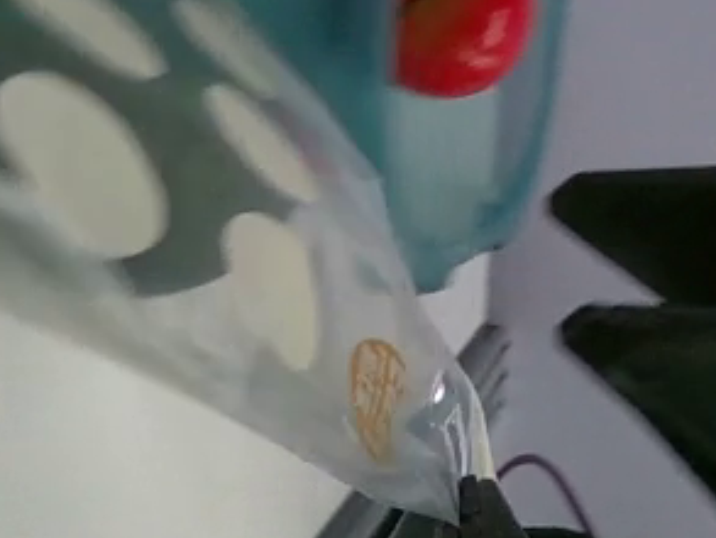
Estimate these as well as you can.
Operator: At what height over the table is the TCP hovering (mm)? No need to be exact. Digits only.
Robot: 151
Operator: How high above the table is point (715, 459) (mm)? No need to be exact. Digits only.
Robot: 190
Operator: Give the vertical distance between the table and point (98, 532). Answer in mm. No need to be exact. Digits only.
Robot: 0
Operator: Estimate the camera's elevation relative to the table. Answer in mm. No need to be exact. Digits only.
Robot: 184
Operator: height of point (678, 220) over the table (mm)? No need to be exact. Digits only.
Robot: 172
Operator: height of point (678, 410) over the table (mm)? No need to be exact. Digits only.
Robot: 180
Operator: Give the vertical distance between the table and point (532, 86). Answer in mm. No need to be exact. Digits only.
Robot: 85
